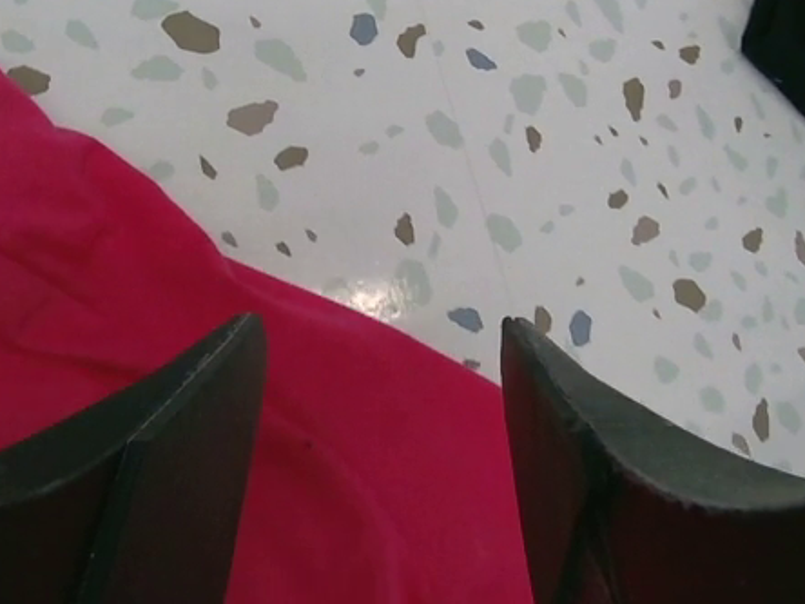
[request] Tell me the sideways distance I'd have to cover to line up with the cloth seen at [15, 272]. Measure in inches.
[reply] 4.2 to the left
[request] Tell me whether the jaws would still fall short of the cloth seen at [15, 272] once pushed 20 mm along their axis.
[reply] Yes
